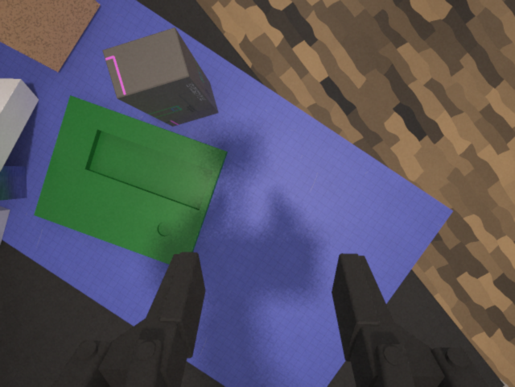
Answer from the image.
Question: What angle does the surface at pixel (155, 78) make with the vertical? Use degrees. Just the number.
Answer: 90

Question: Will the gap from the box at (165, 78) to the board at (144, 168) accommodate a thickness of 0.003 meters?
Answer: yes

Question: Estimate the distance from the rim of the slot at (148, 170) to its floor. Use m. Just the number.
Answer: 0.009

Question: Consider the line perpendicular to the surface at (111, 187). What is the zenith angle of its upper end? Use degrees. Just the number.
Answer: 0

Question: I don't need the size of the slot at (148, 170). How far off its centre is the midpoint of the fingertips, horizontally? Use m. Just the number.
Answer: 0.142

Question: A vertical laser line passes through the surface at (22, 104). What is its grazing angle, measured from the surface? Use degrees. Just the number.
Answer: 0

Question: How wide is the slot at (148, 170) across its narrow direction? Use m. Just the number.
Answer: 0.048

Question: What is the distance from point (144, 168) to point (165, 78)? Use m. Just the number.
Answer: 0.159

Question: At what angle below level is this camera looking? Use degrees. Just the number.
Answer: 86

